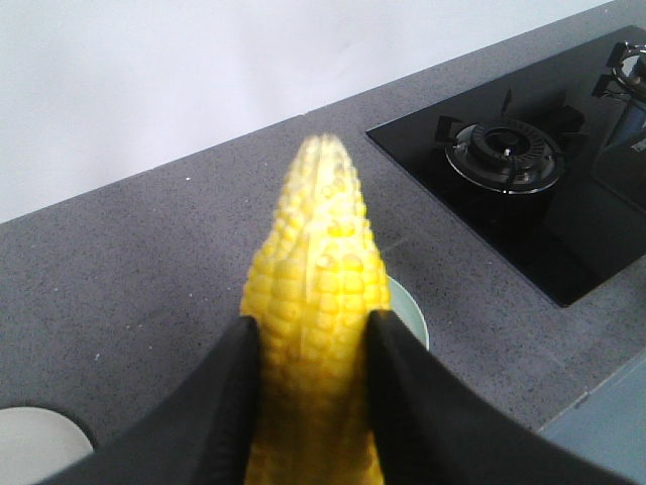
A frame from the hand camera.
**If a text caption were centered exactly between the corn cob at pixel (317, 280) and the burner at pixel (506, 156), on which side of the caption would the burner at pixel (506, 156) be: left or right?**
Right.

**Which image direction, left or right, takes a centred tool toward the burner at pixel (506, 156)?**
Right.

